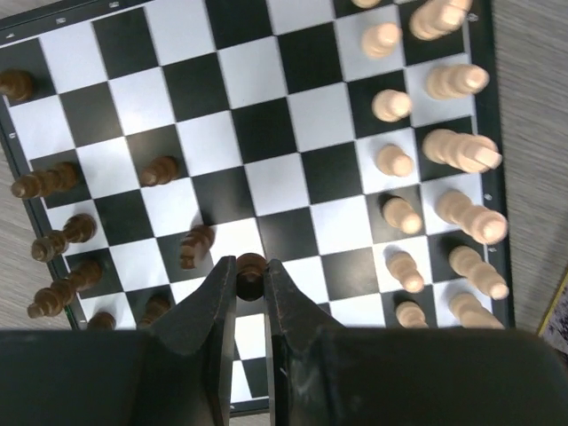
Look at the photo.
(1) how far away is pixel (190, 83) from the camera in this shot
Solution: About 8.2 inches
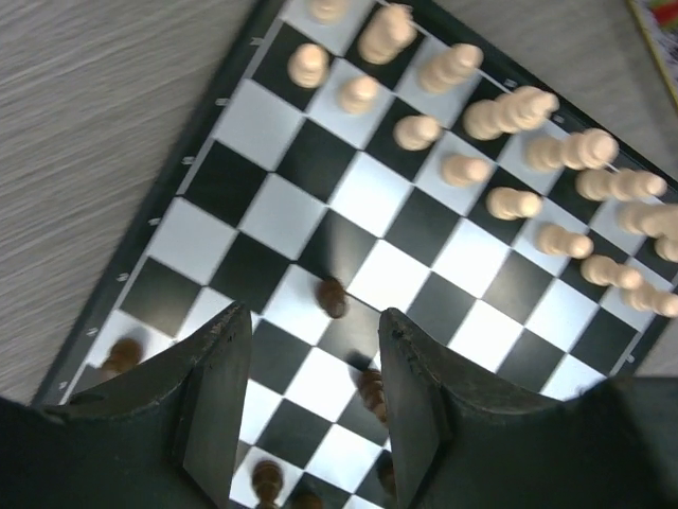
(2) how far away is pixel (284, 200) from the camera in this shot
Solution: About 8.8 inches
